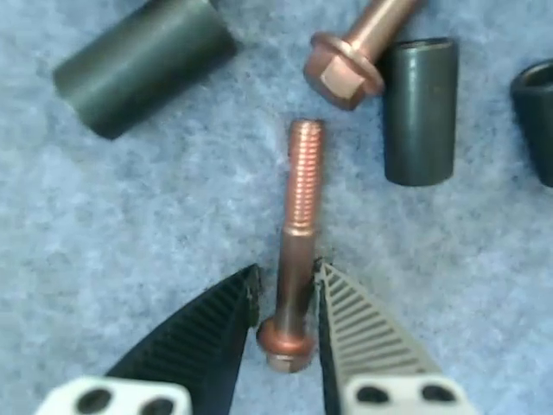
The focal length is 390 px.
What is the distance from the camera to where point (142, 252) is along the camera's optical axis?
106 millimetres

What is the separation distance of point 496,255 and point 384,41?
0.296 ft

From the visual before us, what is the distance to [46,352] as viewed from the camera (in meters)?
0.115

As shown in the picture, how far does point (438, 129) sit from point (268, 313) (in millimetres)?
72

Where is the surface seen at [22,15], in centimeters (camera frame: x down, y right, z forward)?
(-3.8, -5.1, 7.7)

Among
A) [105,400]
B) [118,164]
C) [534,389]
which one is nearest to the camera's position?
[105,400]

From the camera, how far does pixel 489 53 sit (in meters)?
0.101

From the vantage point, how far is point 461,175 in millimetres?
117

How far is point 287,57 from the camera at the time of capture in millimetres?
91

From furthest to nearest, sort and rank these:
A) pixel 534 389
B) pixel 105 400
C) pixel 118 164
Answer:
pixel 534 389, pixel 118 164, pixel 105 400

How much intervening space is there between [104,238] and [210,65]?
0.054m

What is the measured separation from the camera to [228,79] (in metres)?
0.091

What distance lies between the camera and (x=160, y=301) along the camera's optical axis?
4.53 inches

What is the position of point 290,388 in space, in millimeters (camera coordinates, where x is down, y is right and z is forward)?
(67, 5, 145)

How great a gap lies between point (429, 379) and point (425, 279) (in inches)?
2.43

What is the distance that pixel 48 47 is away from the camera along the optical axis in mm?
81

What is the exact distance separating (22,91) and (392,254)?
4.27 inches

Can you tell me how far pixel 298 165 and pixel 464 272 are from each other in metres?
0.077

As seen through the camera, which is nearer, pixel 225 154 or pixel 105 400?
pixel 105 400

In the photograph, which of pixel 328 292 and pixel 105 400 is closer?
pixel 105 400

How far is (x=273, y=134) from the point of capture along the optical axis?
9.9 cm

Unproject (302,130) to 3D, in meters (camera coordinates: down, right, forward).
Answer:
(-0.019, 0.007, 0.097)
